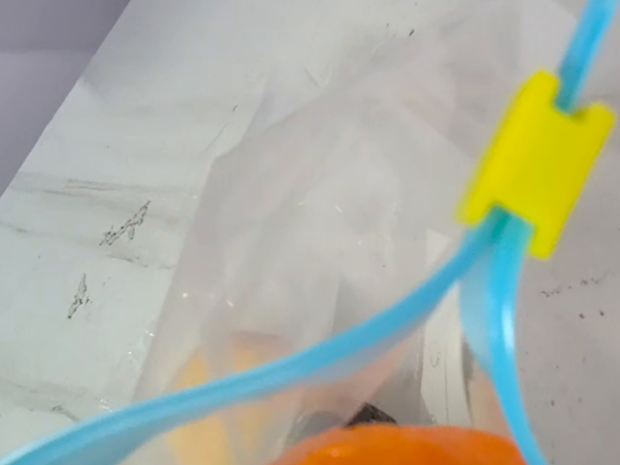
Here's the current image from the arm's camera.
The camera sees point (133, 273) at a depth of 0.425 metres.
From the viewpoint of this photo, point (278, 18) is 0.423 metres away.
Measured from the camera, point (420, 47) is 0.335 metres away.
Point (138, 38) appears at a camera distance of 0.525 metres.
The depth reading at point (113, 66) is 0.536 metres.
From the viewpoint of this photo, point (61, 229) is 0.498 metres away.
